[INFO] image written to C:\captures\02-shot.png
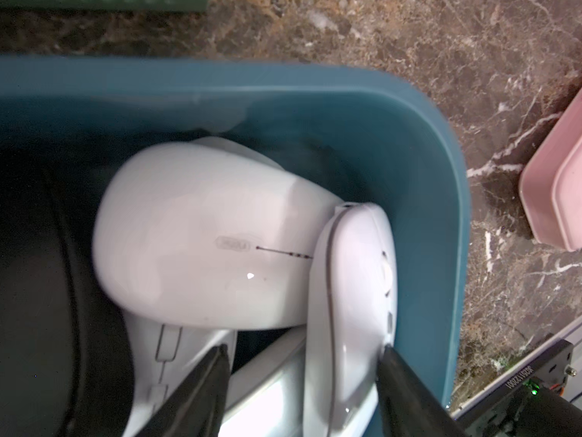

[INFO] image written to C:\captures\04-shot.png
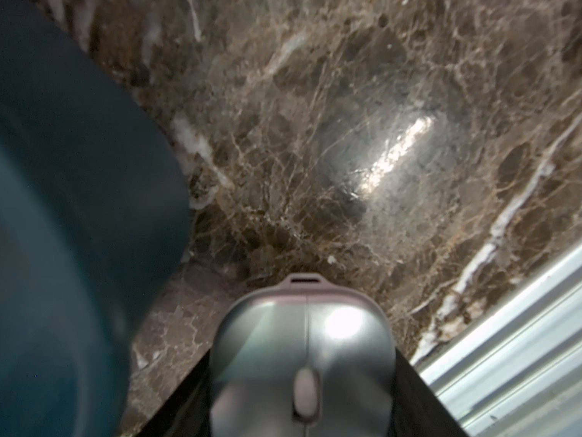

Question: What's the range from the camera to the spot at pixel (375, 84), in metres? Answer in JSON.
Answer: {"estimate_m": 0.083}

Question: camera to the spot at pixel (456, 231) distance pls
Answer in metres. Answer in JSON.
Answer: {"estimate_m": 0.101}

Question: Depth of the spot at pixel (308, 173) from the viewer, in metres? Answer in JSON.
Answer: {"estimate_m": 0.093}

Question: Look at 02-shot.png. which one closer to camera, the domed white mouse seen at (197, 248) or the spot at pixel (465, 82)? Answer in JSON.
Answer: {"estimate": "domed white mouse seen at (197, 248)"}

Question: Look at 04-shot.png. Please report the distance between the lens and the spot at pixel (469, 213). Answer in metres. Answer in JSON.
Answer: {"estimate_m": 0.098}

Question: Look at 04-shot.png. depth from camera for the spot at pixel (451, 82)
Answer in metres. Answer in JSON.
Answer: {"estimate_m": 0.082}

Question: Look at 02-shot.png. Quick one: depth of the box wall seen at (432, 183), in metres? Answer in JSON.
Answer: {"estimate_m": 0.088}

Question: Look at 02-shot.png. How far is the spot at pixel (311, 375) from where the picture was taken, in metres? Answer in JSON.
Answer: {"estimate_m": 0.086}

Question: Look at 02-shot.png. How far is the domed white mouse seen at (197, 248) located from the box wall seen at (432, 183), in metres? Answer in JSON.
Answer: {"estimate_m": 0.081}

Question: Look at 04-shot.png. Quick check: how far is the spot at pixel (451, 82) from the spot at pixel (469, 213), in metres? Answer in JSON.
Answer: {"estimate_m": 0.046}

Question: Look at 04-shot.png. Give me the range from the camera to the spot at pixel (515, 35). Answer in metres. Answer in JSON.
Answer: {"estimate_m": 0.077}

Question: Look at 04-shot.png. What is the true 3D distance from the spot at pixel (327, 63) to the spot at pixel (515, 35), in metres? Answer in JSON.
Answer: {"estimate_m": 0.060}

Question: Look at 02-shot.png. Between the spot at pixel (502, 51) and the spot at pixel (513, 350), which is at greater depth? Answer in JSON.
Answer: {"estimate": "spot at pixel (513, 350)"}

